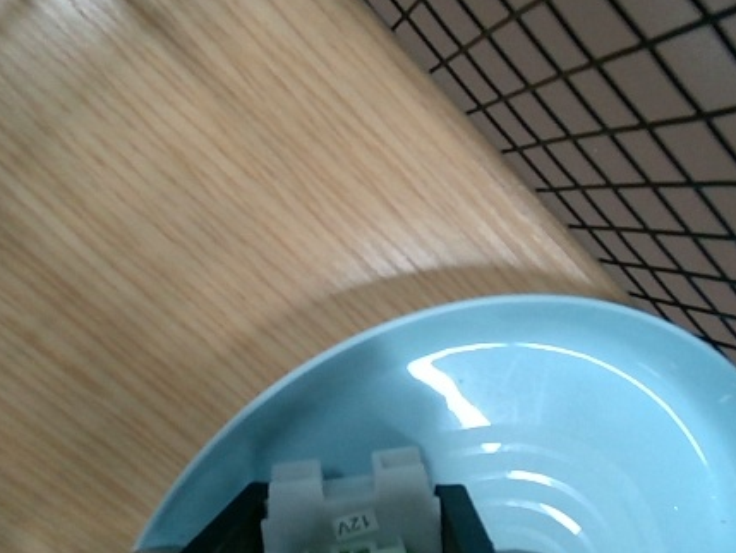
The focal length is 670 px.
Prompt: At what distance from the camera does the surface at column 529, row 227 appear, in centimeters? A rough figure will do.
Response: 16 cm

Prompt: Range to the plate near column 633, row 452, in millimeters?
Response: 170 mm

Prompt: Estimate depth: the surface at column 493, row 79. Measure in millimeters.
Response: 135 mm

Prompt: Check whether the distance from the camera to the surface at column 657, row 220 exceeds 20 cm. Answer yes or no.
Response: no

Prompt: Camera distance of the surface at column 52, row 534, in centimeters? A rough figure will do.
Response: 15 cm

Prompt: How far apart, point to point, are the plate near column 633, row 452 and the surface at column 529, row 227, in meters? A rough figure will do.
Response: 0.07 m

